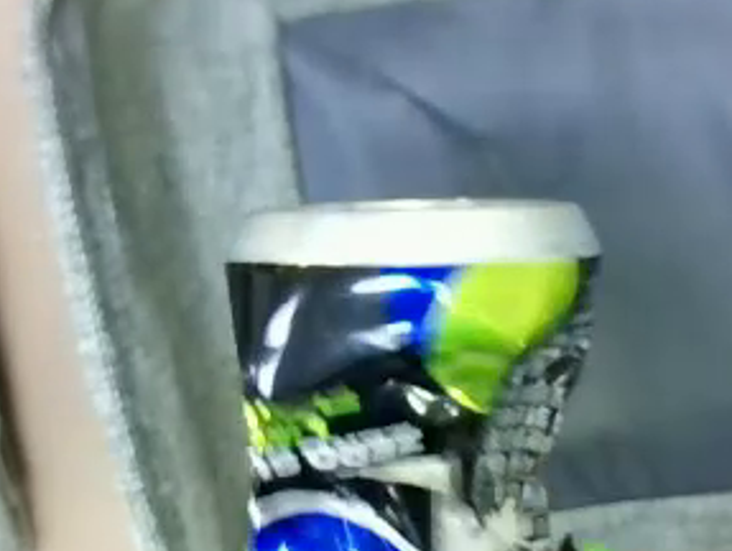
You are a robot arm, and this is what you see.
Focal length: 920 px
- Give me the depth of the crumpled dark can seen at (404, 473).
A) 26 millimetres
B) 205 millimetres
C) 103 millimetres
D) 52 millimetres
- C) 103 millimetres
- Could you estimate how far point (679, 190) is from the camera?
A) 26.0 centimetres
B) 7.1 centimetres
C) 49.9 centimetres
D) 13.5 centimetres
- A) 26.0 centimetres
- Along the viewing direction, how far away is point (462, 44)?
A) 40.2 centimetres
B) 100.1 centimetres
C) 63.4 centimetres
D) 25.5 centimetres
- D) 25.5 centimetres
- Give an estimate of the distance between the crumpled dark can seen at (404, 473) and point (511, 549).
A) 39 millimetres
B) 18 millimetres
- B) 18 millimetres
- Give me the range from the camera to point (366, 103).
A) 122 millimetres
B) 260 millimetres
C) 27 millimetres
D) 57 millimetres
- B) 260 millimetres
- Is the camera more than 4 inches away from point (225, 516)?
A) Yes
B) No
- A) Yes
